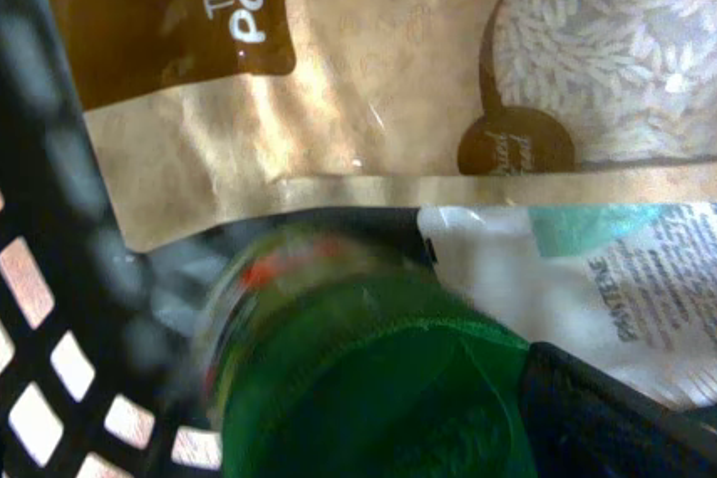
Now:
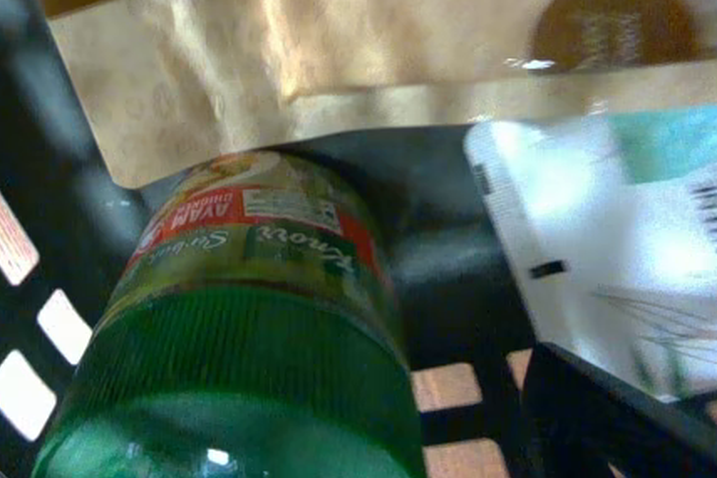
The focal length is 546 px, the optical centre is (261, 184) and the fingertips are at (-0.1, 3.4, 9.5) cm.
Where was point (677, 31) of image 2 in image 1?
[563, 149]
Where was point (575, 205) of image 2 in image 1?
[504, 272]
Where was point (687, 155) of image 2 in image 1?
[583, 238]
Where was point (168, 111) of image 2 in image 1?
[174, 187]
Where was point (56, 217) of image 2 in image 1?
[70, 269]
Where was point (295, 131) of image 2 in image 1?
[279, 205]
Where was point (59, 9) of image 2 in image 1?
[93, 104]
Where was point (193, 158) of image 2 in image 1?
[194, 226]
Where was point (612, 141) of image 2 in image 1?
[530, 225]
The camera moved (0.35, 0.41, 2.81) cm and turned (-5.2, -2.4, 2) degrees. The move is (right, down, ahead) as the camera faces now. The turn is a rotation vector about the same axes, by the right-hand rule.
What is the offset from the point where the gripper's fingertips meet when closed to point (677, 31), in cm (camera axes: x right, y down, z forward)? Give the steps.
Match in image 1: (563, 149)
Lens distortion: small
With the camera's turn undone = (563, 149) rotated by (5.2, 2.4, -2) degrees = (595, 86)
Parallax in x = 595 - 677 = -82 px
Pixels from centre = 595 - 261 = 334 px
Depth = (focal length * move right - pixels from centre * move ahead) / parallax = (546 * 0.35 - 334 * 2.81) / (-82) = (191.1 - 938.54) / (-82) = -747.44 / (-82) = 9.1 cm
Right of the camera = (x - centre x) * depth / focal length = (677 - 261) * 9.1 / 546 = 6.9 cm
Down from the camera = (y - centre y) * depth / focal length = (31 - 184) * 9.1 / 546 = -2.5 cm
From the fingertips = (right, down, depth) - fingertips = (6.9, -2.5, 9.1) - (-0.1, 3.4, 9.5) = (7.0, -5.9, -0.4) cm
Between the fingers? no
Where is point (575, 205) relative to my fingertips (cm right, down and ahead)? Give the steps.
Match in image 1: (504, 272)
Lens distortion: small
With the camera's turn undone = (504, 272) rotated by (5.2, 2.4, -2) degrees = (531, 214)
Parallax in x = 531 - 575 = -44 px
Pixels from centre = 531 - 261 = 270 px
Depth = (focal length * move right - pixels from centre * move ahead) / parallax = (546 * 0.35 - 270 * 2.81) / (-44) = (191.1 - 758.7) / (-44) = -567.6 / (-44) = 12.9 cm
Right of the camera = (x - centre x) * depth / focal length = (575 - 261) * 12.9 / 546 = 7.4 cm
Down from the camera = (y - centre y) * depth / focal length = (205 - 184) * 12.9 / 546 = 0.5 cm
From the fingertips = (right, down, depth) - fingertips = (7.4, 0.5, 12.9) - (-0.1, 3.4, 9.5) = (7.5, -2.9, 3.4) cm
Between the fingers? no
